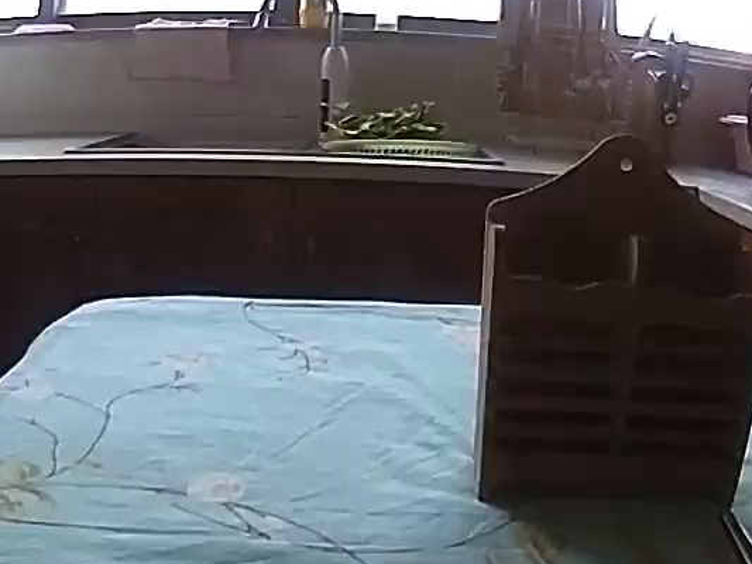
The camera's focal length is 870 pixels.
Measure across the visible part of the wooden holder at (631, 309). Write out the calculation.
Real size ~ 19.5 cm
Edges: (619, 496), (636, 139)
Size in pixels = sqrt((636 - 619)**2 + (496 - 139)**2) = 357 px
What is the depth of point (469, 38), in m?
1.91
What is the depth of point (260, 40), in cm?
189.0
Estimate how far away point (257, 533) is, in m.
0.40
